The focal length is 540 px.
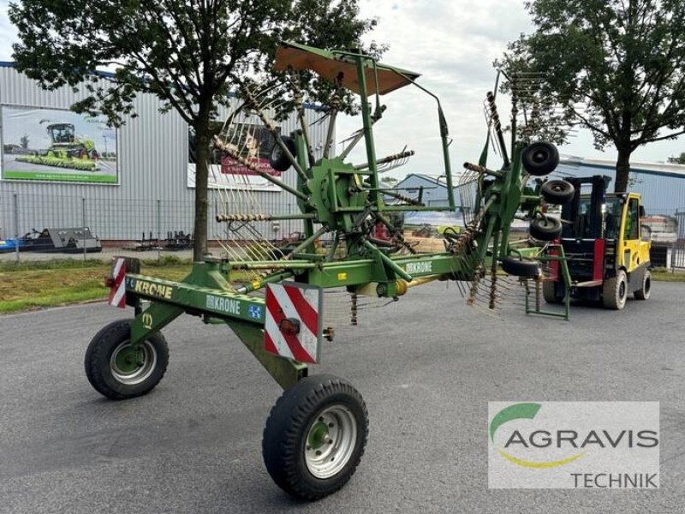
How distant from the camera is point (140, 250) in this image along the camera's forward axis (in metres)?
18.6

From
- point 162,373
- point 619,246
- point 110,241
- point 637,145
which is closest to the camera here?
point 162,373

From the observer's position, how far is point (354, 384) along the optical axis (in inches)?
201

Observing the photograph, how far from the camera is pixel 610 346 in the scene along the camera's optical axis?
22.2 ft

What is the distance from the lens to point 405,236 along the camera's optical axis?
699 cm

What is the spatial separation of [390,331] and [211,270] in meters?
3.86

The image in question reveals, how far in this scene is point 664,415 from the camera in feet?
14.3

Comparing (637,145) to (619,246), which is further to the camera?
(637,145)

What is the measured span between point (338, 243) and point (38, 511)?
3660mm

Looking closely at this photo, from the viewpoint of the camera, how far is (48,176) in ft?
70.2

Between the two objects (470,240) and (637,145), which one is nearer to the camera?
(470,240)

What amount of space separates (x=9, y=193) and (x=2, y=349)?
606 inches

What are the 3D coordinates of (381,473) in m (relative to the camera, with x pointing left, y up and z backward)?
(-0.24, -1.35, -3.35)

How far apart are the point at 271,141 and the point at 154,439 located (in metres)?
3.93

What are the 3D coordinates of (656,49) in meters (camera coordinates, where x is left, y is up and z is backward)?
(-7.60, 5.03, -13.02)

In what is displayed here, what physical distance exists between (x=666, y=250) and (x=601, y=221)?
894 cm

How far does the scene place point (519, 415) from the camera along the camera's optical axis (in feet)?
14.3

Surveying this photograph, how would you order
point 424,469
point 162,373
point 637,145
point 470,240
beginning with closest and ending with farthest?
point 424,469 < point 162,373 < point 470,240 < point 637,145

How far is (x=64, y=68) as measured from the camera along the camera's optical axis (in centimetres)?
1077

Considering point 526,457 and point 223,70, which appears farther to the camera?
point 223,70

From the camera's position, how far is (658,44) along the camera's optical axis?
1300 centimetres

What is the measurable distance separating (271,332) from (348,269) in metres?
1.79

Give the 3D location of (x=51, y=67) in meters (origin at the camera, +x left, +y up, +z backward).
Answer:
(5.75, 3.75, -10.64)
